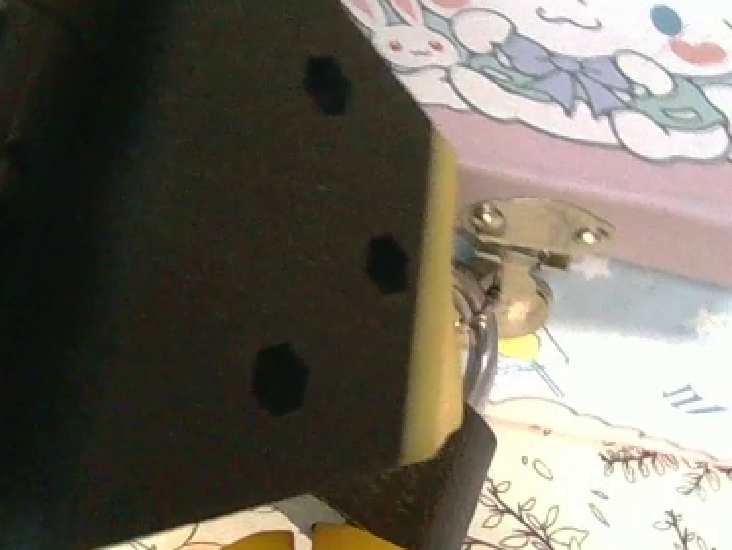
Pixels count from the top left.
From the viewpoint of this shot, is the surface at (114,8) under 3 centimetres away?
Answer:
no
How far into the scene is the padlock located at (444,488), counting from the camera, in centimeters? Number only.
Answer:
10.4
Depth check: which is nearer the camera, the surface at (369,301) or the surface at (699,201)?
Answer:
surface at (369,301)
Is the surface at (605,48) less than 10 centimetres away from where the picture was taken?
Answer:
no
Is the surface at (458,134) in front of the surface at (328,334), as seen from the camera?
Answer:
no
